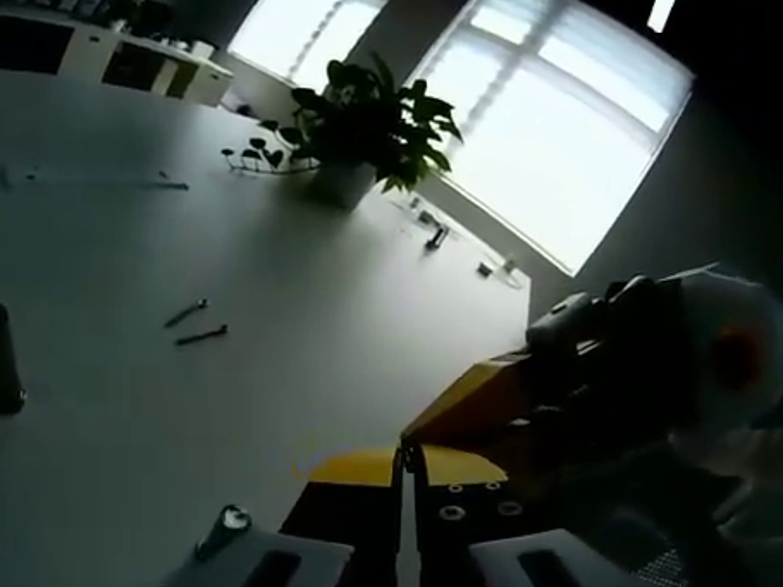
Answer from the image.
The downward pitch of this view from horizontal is 21°.
